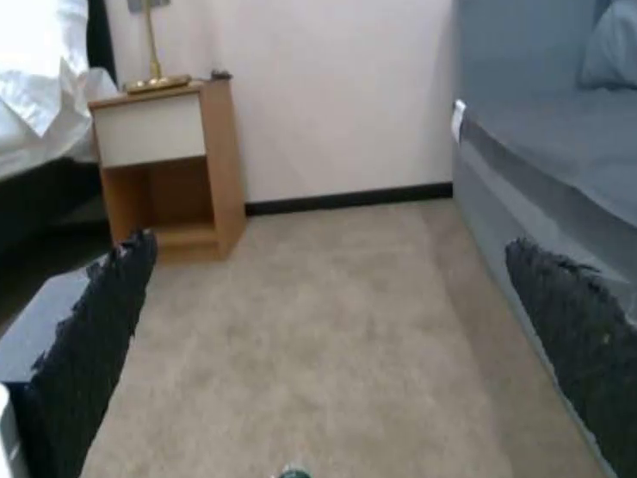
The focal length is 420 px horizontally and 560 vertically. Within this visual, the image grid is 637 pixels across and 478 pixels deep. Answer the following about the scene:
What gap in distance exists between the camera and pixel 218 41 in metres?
1.62

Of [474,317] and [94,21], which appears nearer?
[474,317]

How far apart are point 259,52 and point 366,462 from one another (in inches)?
50.64

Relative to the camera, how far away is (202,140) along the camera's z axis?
4.294 ft

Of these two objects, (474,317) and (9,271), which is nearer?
(474,317)

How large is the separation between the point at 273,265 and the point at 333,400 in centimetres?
58.2

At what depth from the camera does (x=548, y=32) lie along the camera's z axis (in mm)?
1347

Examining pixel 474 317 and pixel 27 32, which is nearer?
pixel 474 317

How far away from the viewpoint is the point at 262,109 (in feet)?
5.44

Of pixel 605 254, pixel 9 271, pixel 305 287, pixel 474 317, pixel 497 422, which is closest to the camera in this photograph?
pixel 605 254

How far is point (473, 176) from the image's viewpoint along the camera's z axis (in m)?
1.19

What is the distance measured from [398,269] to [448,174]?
1.870 ft

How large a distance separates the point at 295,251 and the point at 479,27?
0.81 m

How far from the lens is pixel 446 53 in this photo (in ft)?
5.10

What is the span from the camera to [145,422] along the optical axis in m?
0.78

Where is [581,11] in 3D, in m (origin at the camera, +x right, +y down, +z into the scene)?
(0.792, -0.515, 1.319)

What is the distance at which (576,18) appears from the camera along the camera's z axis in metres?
1.32

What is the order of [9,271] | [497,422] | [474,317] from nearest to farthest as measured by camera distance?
[497,422]
[474,317]
[9,271]

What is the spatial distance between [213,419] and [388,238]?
0.80 m

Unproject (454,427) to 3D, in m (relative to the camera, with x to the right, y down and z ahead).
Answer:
(0.224, 0.236, 0.706)

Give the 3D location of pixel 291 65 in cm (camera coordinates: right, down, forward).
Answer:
(-10.8, -50.1, 161.6)

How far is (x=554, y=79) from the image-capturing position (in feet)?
4.46

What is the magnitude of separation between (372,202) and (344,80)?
37.2 cm
